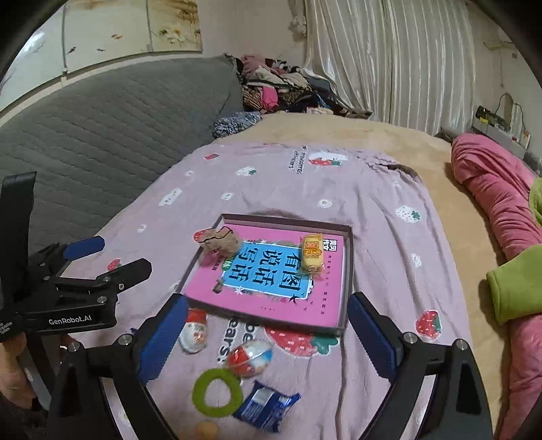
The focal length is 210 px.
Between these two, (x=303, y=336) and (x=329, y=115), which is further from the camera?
(x=329, y=115)

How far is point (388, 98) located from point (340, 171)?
6.907 ft

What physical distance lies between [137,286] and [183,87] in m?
1.072

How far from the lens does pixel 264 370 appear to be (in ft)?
0.855

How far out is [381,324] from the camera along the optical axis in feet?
0.264

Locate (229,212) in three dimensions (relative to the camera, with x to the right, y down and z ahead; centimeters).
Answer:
(-10.4, -6.4, 53.6)

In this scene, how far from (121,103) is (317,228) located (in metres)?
0.904

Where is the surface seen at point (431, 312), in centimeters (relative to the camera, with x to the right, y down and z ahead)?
(29.1, 13.7, 27.0)

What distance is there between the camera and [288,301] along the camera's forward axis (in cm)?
34.8

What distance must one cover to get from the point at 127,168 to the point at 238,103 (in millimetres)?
1111

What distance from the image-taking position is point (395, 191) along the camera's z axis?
1.727 ft

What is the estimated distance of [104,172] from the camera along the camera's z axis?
0.569 m

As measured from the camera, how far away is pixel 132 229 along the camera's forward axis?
52.2 centimetres

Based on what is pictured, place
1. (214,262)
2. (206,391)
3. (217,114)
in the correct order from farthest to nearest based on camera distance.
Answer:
(217,114)
(214,262)
(206,391)

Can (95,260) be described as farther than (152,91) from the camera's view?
No

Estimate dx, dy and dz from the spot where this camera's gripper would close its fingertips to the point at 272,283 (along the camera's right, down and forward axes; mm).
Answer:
(5, 50, 249)

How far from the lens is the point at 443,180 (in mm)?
583

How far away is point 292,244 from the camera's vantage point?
1.440 feet

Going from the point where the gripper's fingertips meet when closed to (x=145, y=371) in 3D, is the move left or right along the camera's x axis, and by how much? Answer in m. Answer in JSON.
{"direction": "left", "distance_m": 0.050}

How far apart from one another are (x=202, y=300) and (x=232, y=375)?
0.161m

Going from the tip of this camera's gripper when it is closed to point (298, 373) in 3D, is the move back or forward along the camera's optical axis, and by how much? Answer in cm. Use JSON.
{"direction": "forward", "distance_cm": 12.3}

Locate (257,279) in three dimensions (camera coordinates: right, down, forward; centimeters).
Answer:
(-2.1, 8.0, 38.7)

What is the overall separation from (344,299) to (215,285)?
241 millimetres

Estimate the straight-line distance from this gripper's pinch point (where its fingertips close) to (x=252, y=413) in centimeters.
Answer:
20.3

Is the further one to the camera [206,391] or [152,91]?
[152,91]

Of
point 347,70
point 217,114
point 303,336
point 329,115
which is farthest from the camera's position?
point 347,70

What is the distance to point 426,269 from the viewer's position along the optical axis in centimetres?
33.6
